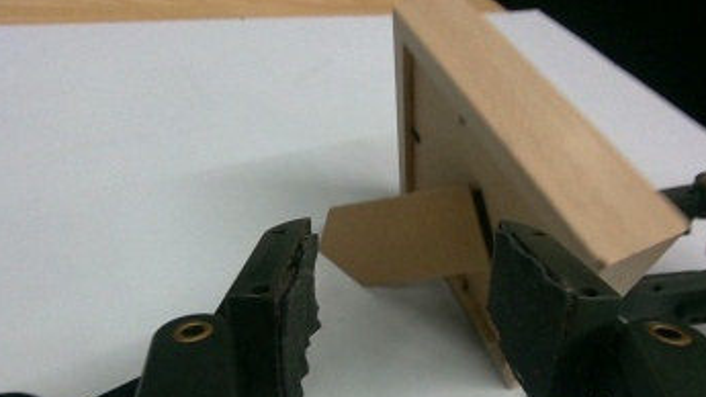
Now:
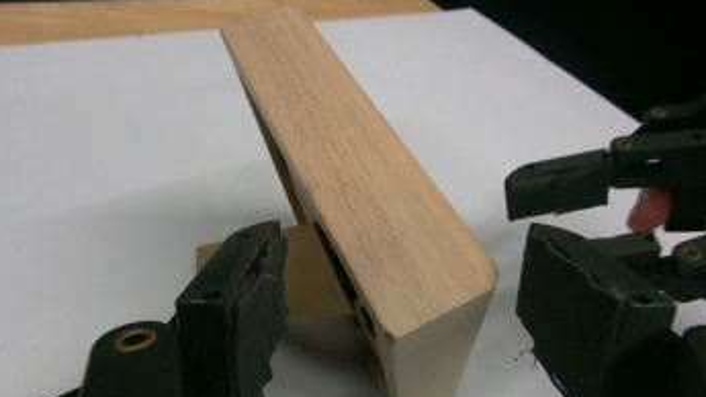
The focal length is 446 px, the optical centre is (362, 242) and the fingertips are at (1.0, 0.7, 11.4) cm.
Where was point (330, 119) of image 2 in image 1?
[514, 87]
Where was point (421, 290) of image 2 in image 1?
[623, 229]
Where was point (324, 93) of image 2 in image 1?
[503, 65]
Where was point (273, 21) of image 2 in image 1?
[442, 2]
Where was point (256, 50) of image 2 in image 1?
[431, 26]
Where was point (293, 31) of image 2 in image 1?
[463, 12]
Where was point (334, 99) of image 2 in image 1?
[514, 71]
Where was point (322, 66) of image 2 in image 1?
[496, 43]
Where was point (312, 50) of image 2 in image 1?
[484, 29]
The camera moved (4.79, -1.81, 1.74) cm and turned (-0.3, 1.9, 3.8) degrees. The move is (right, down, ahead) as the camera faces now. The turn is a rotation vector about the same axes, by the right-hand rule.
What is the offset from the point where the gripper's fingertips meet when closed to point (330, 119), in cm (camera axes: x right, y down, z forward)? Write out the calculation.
Match in image 1: (514, 87)
Lens distortion: small
Corrected for the turn = (514, 87) rotated by (0.3, -1.9, -3.8) degrees = (487, 77)
Shift in x = 487 − 330 = 157 px
Pixels from centre = 487 − 362 = 125 px
Depth = (focal length × move right − pixels from centre × move ahead) / shift = (446 × 4.79 − 125 × 1.74) / 157 = (2136.34 − 217.5) / 157 = 1918.84 / 157 = 12.2 cm
Right of the camera = (x − centre x) × depth / focal length = (330 − 362) × 12.2 / 446 = -0.9 cm
Down from the camera = (y − centre y) × depth / focal length = (119 − 242) × 12.2 / 446 = -3.4 cm
From the fingertips = (right, down, depth) − fingertips = (-0.9, -3.4, 12.2) − (1.0, 0.7, 11.4) = (-1.9, -4.1, 0.8) cm
Between the fingers? no
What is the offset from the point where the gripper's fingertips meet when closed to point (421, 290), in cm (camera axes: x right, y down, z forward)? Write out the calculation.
Match in image 1: (623, 229)
Lens distortion: small
Corrected for the turn = (623, 229) rotated by (0.3, -1.9, -3.8) degrees = (602, 210)
Shift in x = 602 − 421 = 181 px
Pixels from centre = 602 − 362 = 240 px
Depth = (focal length × move right − pixels from centre × move ahead) / shift = (446 × 4.79 − 240 × 1.74) / 181 = (2136.34 − 417.6) / 181 = 1718.74 / 181 = 9.5 cm
Right of the camera = (x − centre x) × depth / focal length = (421 − 362) × 9.5 / 446 = 1.3 cm
Down from the camera = (y − centre y) × depth / focal length = (290 − 242) × 9.5 / 446 = 1.0 cm
From the fingertips = (right, down, depth) − fingertips = (1.3, 1.0, 9.5) − (1.0, 0.7, 11.4) = (0.3, 0.3, -1.9) cm
Between the fingers? yes
